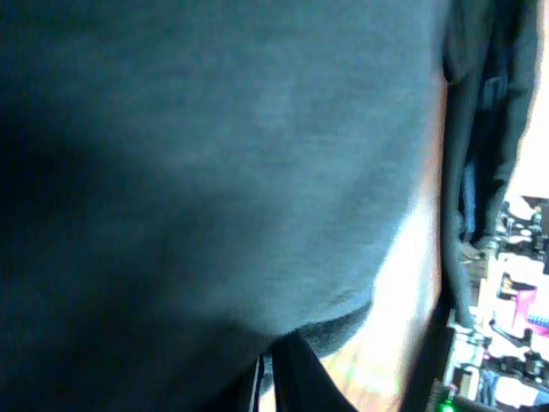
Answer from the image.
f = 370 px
From pixel <121, 104>, how far is pixel <454, 163>? (in millimetres) Number only. -> 361
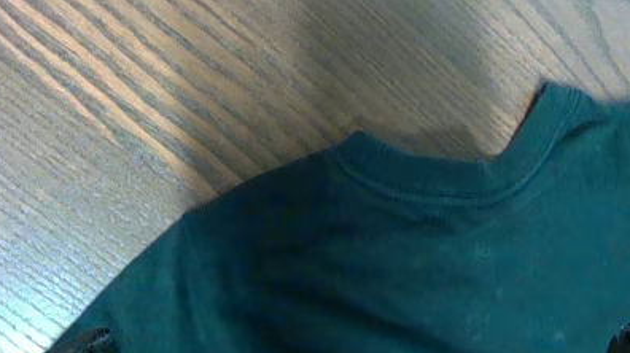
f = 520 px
From pixel <229, 207>, how far is pixel <231, 48>? (in millimetres) Number only. -> 75
